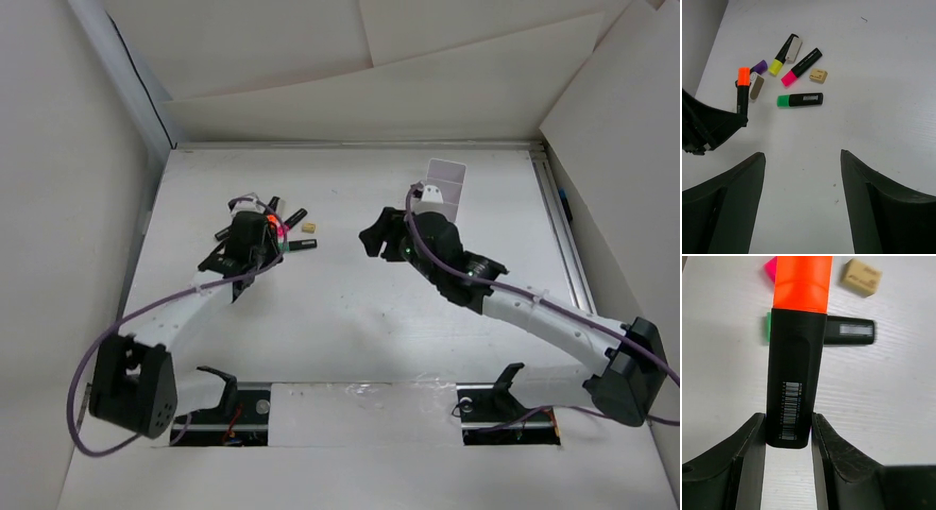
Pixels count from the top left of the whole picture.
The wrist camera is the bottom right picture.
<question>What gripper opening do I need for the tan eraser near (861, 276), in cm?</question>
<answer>2.5 cm.</answer>
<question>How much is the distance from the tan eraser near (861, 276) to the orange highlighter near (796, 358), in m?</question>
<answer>0.158 m.</answer>
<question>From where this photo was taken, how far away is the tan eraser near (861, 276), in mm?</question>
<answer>246 mm.</answer>
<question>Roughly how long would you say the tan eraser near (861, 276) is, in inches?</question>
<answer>1.4 in.</answer>
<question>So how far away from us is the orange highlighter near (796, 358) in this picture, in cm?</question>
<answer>13.0 cm.</answer>
